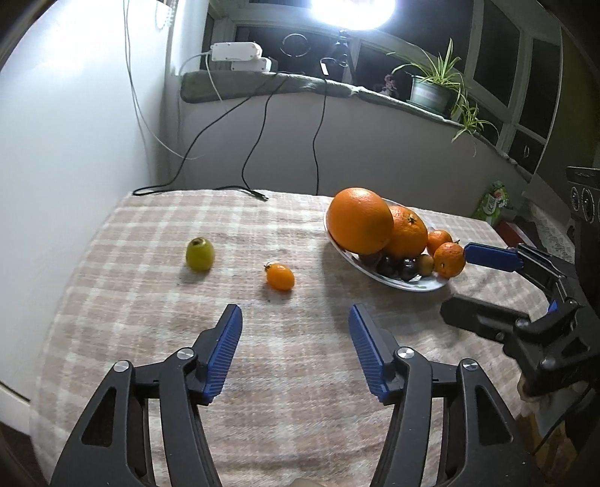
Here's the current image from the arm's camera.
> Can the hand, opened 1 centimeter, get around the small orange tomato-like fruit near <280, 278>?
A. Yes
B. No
B. No
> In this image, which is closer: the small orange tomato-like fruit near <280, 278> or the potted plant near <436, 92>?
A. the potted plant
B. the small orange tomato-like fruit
B. the small orange tomato-like fruit
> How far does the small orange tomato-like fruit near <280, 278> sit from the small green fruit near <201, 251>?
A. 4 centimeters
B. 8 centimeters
B. 8 centimeters
